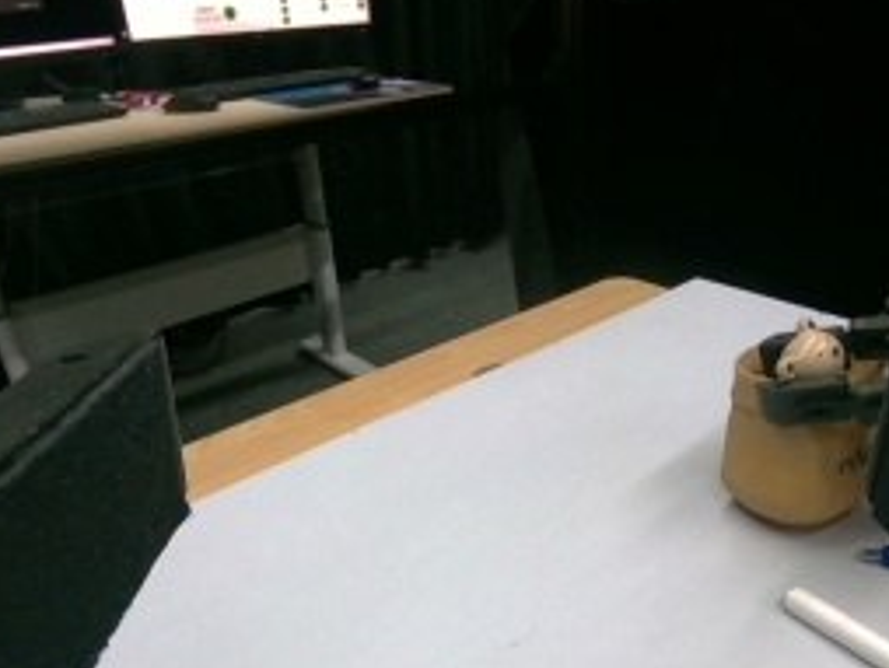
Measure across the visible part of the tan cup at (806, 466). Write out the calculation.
True size ~ 7.9 cm
Opposite edges: (730, 414), (857, 501)
Size in pixels = sqrt((857 - 730)**2 + (501 - 414)**2) = 154 px
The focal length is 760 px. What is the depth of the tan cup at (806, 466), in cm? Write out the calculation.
Distance from the camera = focal length * true size / size in pixels = 760 * 7.9 / 154 = 39.0 cm
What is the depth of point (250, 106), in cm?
142.5
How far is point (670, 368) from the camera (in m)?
0.578
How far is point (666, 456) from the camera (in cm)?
47.2
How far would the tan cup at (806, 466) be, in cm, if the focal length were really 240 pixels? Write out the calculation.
Distance from the camera = focal length * true size / size in pixels = 240 * 7.9 / 154 = 12.3 cm
